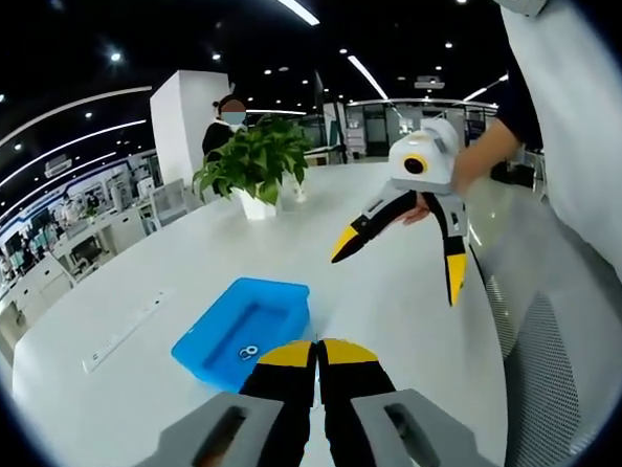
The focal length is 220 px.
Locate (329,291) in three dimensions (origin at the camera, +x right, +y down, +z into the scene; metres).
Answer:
(0.030, 0.094, 0.349)

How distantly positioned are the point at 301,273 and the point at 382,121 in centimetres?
604.6

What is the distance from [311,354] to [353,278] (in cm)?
28.4

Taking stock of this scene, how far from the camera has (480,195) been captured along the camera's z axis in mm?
3140

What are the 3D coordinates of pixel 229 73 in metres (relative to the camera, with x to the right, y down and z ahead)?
(-1.474, -2.892, 3.028)

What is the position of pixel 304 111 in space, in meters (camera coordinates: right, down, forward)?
(-0.194, -3.264, 5.278)

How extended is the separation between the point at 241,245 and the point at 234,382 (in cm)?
40.2

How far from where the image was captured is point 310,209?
754mm

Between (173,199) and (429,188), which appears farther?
(173,199)

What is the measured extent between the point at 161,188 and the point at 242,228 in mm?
2016

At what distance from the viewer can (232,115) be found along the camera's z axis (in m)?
1.38

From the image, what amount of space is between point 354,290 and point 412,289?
0.09 m

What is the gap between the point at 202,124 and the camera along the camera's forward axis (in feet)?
8.90

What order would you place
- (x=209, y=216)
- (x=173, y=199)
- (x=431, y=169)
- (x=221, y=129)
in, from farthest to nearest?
(x=173, y=199) → (x=221, y=129) → (x=209, y=216) → (x=431, y=169)

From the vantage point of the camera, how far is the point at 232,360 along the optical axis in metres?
0.24

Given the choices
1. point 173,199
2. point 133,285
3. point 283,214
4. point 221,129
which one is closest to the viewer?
point 133,285

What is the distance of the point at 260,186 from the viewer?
62.8 cm

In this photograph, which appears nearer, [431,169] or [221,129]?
[431,169]

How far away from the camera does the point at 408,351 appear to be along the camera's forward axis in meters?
0.22

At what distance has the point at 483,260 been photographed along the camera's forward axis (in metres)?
0.33

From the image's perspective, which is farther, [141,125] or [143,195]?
[141,125]

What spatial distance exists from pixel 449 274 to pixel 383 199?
131mm

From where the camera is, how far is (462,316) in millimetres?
237
